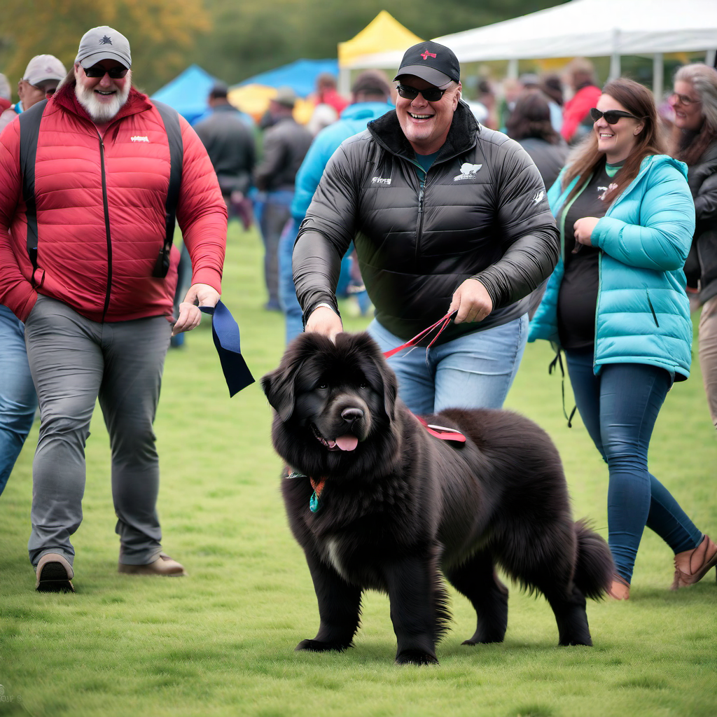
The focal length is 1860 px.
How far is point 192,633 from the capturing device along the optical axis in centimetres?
792

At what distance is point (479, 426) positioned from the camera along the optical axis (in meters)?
7.93

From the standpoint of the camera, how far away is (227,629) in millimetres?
8219

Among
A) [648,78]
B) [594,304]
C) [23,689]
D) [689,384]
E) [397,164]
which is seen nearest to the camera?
[23,689]

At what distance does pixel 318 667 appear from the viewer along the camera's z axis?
6.82m

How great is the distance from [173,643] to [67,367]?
197cm

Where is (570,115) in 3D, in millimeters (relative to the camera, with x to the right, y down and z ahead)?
(2594, -2979, 22781)

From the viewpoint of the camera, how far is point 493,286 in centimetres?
716

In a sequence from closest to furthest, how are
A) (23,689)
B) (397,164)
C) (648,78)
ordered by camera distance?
(23,689) < (397,164) < (648,78)

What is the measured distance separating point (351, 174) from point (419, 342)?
0.84 m

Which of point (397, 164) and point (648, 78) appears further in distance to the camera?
point (648, 78)

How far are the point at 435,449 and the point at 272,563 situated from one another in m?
3.61

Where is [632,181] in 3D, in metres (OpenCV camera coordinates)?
(1.37, -0.88, 9.27)

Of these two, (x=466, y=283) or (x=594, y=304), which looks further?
(x=594, y=304)

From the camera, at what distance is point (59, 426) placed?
29.2ft

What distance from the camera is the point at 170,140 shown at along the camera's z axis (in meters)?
9.27

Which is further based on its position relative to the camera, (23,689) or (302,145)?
(302,145)

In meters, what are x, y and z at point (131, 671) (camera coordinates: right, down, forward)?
(-0.81, 1.11, 6.60)

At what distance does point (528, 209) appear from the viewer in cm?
770

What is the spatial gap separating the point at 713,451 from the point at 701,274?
5424mm

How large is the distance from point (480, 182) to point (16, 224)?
8.65 ft

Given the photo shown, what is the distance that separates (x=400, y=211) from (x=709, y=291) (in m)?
3.44

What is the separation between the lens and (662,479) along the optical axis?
553 inches
